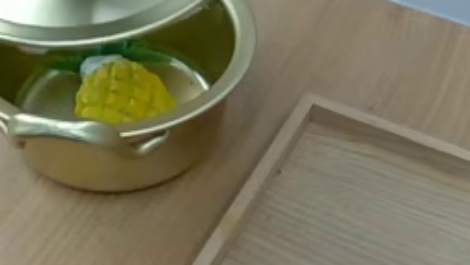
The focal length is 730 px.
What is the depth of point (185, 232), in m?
0.41
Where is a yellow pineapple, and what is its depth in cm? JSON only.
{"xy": [120, 92], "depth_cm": 39.3}
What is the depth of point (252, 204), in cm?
40.0
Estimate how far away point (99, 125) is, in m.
0.33
